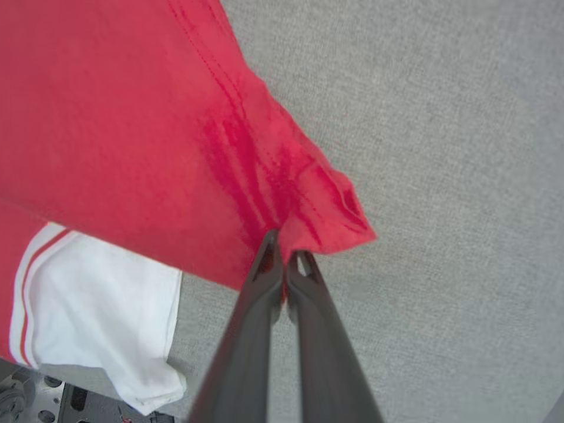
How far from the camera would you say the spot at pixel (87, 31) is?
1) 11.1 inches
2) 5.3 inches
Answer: 2)
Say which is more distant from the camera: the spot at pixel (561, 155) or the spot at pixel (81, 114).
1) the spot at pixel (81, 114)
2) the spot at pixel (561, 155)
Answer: 2)
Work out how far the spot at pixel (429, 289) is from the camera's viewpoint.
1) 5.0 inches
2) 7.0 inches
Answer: 2)
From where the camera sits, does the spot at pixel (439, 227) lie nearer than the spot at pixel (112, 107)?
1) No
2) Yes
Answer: 1)
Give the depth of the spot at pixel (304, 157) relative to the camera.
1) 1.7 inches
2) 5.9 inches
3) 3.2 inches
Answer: 2)
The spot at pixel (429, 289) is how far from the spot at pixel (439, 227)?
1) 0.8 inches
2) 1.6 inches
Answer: 2)
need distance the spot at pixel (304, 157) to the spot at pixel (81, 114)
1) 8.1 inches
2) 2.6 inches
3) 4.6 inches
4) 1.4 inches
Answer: 3)
